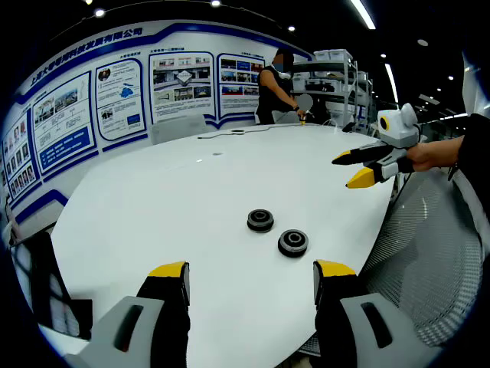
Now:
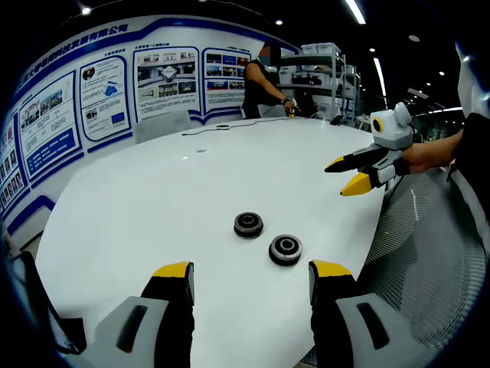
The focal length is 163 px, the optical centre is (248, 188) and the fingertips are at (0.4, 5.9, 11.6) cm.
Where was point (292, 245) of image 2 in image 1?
[299, 238]
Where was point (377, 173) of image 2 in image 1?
[381, 169]
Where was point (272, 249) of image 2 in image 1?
[281, 242]
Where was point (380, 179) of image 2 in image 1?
[384, 175]
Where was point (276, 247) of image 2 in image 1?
[285, 240]
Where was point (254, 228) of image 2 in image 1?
[265, 223]
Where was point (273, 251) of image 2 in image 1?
[282, 243]
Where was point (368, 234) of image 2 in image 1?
[373, 232]
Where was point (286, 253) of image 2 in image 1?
[294, 245]
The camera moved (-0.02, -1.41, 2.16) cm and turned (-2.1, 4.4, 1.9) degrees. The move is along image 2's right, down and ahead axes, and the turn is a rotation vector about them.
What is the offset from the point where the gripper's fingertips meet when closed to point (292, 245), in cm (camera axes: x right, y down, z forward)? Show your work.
In image 1: (299, 238)
Lens distortion: small
Without the rotation = (299, 238) rotated by (2.1, -4.4, -1.9) degrees = (287, 229)
Parallax in y = 229 - 245 = -16 px
Pixels from centre = 229 - 188 = 41 px
Depth = (focal length * move down - pixels from centre * move ahead) / parallax = (163 * (-1.41) - 41 * 2.16) / (-16) = (-229.83 - 88.56) / (-16) = -318.39 / (-16) = 19.9 cm
Right of the camera ≈ 5.7 cm
Down from the camera ≈ 7.5 cm
From the fingertips = (right, down, depth) - fingertips = (5.7, 7.5, 19.9) - (0.4, 5.9, 11.6) = (5.3, 1.6, 8.3) cm
Between the fingers? no
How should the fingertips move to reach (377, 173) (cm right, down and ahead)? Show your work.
In image 1: (381, 169)
Lens distortion: too large to triangulate
Depth ≈ 18.7 cm
Right of the camera ≈ 19.1 cm
Down from the camera ≈ -2.2 cm
From the fingertips = (right, down, depth) - fingertips = (19.1, -2.2, 18.7) - (0.4, 5.9, 11.6) = (18.7, -8.1, 7.1) cm
Between the fingers? no
